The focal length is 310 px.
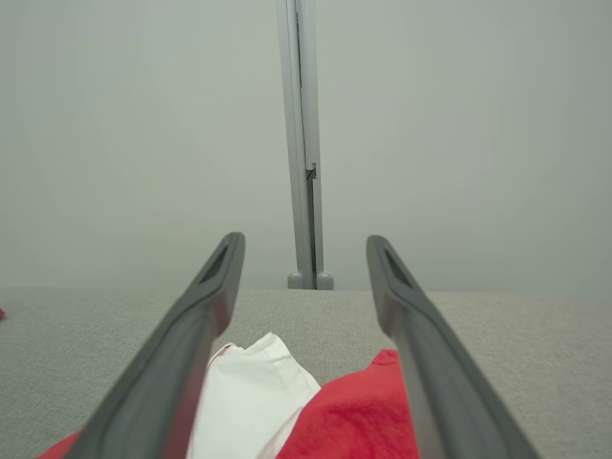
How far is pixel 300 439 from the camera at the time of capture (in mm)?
197

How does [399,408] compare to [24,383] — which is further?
[24,383]

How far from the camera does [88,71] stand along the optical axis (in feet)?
2.191

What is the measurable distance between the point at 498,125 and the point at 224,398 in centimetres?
63.6

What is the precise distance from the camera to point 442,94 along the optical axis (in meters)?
0.578

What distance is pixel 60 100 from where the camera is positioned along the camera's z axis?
700mm

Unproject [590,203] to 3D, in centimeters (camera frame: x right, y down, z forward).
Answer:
(56.2, -5.2, 59.4)

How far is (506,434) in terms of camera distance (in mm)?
51

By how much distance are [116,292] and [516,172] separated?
2.452 ft

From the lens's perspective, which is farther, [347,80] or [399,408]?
[347,80]

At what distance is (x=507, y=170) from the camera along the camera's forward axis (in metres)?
0.603

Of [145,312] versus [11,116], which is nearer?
[145,312]

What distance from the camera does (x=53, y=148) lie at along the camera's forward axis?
744 mm

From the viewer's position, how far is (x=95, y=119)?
703mm

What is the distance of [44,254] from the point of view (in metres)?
0.863

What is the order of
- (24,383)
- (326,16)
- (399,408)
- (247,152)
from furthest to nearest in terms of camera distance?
(247,152), (326,16), (24,383), (399,408)

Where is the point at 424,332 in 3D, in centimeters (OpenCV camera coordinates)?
(2.7, 2.3, 7.1)

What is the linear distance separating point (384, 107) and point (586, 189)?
1.400 ft

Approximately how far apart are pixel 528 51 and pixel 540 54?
23mm

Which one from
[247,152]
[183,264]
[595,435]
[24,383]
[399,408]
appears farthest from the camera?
[183,264]

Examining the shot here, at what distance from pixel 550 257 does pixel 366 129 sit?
475mm

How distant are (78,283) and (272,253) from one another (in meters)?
0.587

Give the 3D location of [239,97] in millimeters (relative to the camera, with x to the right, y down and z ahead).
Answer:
(-137, -273, 640)
